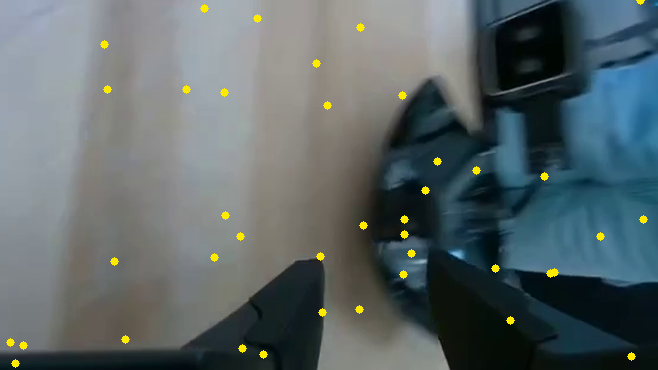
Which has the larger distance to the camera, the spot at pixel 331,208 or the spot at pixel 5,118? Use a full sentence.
Of the spot at pixel 331,208 and the spot at pixel 5,118, the camera is farther from the spot at pixel 331,208.

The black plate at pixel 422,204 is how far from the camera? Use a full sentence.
The estimated depth of the black plate at pixel 422,204 from the camera is 0.135 metres.

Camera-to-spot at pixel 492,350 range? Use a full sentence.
Seen from the camera, the spot at pixel 492,350 lies at a depth of 0.068 metres.

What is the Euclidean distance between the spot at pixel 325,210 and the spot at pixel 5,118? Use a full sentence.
The spot at pixel 5,118 lies at a distance from the spot at pixel 325,210 of about 0.091 metres.

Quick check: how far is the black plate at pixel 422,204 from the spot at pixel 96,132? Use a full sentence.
A straight line from the black plate at pixel 422,204 to the spot at pixel 96,132 would be 0.100 metres long.

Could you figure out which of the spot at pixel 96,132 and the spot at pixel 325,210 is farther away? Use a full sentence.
Comparing how far the spot at pixel 96,132 and the spot at pixel 325,210 are from the camera, the farther is the spot at pixel 325,210.

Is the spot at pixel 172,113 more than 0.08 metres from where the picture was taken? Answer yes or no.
Yes

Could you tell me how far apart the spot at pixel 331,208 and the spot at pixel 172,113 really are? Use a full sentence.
The straight-line distance between the spot at pixel 331,208 and the spot at pixel 172,113 is 0.062 metres.

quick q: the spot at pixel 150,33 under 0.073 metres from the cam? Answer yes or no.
No

